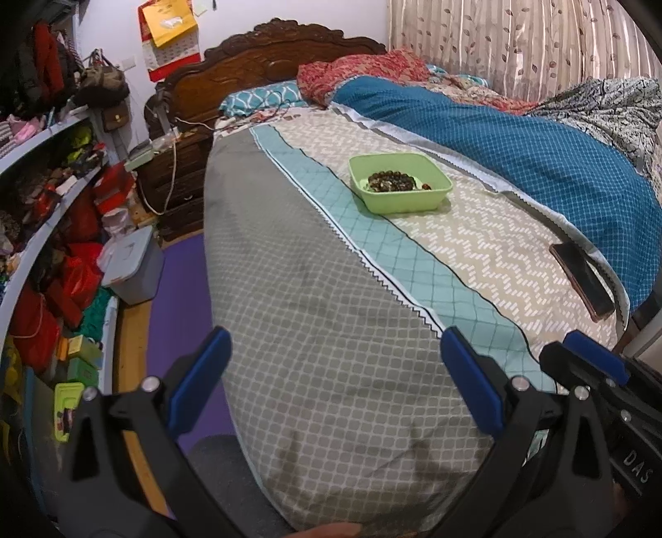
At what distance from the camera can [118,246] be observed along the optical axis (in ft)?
3.278

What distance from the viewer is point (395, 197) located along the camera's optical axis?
39.0 centimetres

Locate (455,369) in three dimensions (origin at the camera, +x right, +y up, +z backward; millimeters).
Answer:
(49, -44, -89)

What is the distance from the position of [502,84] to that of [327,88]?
0.956 metres

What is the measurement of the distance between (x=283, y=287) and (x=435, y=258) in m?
0.208

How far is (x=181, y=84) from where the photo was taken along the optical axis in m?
1.079

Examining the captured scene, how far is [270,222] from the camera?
1.369 feet

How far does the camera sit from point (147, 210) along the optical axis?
47.23 inches

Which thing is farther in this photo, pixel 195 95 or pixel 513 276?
pixel 195 95

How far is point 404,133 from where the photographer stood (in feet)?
2.247

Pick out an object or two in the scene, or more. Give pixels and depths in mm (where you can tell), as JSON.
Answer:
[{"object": "carved wooden headboard", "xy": [265, 70], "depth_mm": 1265}, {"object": "grey lidded bin", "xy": [135, 265], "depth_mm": 887}, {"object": "light green plastic tub", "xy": [399, 182], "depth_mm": 464}, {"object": "dark phone", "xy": [581, 279]}, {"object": "blue quilt", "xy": [517, 153], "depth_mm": 404}]

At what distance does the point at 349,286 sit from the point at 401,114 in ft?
2.124

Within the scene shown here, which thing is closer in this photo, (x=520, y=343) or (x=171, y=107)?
(x=520, y=343)

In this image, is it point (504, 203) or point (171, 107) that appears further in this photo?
point (171, 107)

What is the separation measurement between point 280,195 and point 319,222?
134 millimetres

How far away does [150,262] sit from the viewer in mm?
1025

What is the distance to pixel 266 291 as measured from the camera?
311 mm

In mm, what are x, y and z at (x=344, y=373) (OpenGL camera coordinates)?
(9, -109, -233)
